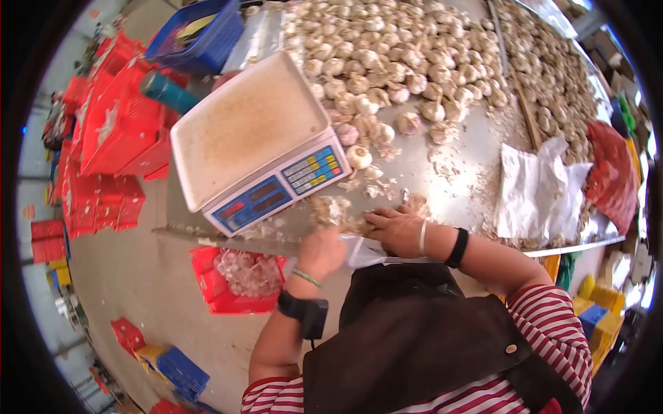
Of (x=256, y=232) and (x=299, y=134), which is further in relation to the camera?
(x=256, y=232)

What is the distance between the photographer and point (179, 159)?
1.174 feet

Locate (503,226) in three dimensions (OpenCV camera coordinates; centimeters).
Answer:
(43.8, 4.6, 43.8)

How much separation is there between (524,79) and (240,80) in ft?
2.655

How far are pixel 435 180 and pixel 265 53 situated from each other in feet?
1.837

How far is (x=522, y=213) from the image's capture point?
0.422 meters

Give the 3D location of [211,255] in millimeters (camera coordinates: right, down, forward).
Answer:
(-817, 301, 1153)

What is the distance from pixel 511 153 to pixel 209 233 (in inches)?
34.19

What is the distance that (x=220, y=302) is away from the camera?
1056 millimetres

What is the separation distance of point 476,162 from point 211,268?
141.1cm

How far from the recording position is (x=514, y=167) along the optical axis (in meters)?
0.418

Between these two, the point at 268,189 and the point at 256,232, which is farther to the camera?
the point at 256,232

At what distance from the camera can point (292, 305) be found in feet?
0.990

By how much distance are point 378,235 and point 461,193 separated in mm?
243

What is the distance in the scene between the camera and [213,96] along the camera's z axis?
35.5 cm

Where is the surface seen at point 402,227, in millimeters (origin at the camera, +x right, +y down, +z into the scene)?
(116, 34, 376)

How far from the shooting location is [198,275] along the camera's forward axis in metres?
1.010

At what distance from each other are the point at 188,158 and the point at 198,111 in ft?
0.356

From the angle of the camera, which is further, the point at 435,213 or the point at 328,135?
the point at 435,213

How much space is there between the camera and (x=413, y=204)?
17.68 inches

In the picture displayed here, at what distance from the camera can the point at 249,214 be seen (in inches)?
17.27
